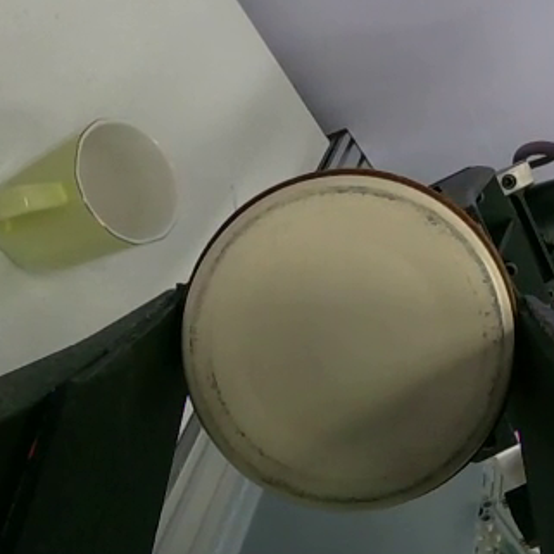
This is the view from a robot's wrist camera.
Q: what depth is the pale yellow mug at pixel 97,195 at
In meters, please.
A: 0.40m, roughly.
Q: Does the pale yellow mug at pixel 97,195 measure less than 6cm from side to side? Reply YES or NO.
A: NO
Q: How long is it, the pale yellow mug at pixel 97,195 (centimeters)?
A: close to 12cm
